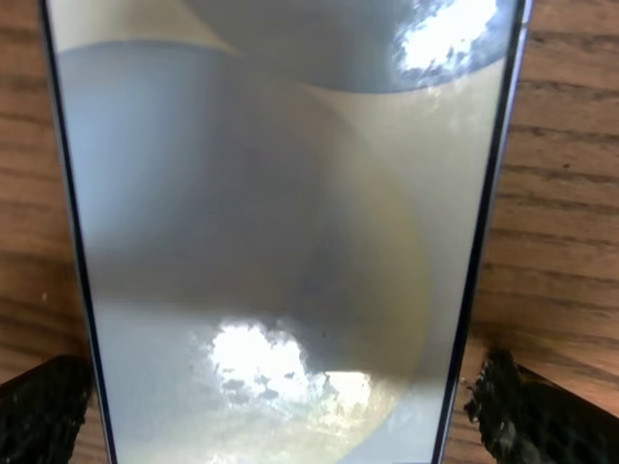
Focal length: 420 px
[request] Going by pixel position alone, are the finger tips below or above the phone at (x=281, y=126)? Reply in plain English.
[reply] In the picture, the finger tips are below the phone at (x=281, y=126).
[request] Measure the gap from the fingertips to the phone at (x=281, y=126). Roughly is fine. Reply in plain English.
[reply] Right now, the phone at (x=281, y=126) is 0.06 meters from the gripper tips.
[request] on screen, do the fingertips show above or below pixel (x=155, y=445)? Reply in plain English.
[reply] The fingertips appear above pixel (x=155, y=445) in the photo.
